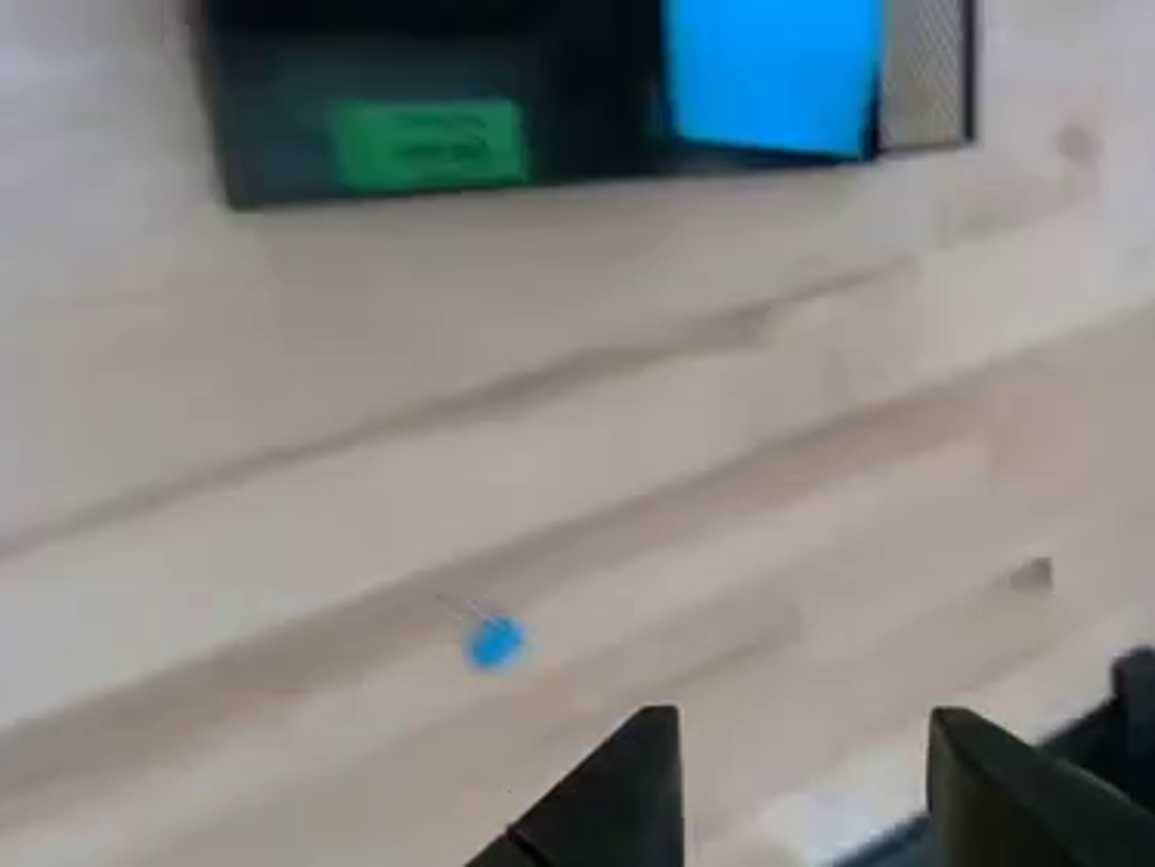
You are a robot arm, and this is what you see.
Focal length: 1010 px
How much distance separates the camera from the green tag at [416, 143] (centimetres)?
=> 25.9 cm
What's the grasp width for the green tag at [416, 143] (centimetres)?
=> 2.1 cm
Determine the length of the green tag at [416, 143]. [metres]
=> 0.049 m
